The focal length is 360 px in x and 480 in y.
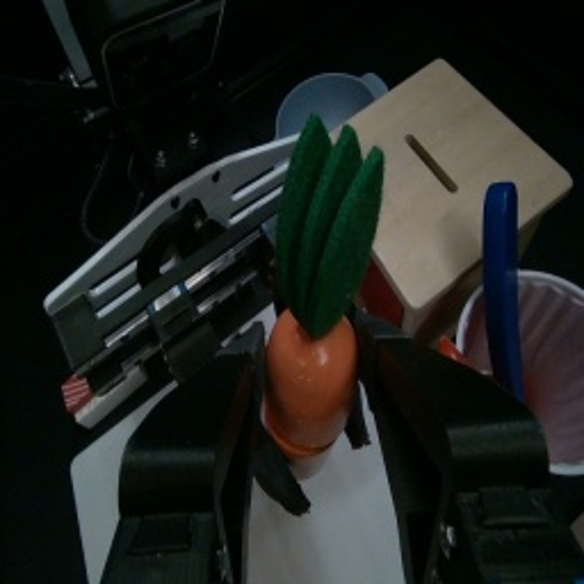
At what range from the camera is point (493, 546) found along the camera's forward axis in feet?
0.213

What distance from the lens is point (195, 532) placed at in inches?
2.69

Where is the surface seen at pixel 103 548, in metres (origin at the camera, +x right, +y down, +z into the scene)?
(-0.165, 0.168, 0.311)

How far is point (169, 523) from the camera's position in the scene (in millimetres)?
69

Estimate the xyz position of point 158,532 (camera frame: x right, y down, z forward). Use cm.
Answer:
(-2.6, 3.5, 6.8)

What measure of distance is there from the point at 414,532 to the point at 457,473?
0.037 m

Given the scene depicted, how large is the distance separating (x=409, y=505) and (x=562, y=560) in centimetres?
4.3

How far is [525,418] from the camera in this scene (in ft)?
0.243

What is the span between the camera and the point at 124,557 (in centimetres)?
6.5

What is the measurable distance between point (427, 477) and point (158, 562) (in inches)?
3.03

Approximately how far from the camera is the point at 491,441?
7.2cm

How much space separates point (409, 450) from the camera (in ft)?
0.362

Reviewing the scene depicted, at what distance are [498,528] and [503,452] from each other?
0.035 feet

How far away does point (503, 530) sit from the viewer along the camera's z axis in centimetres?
6.7

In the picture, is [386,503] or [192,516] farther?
[386,503]
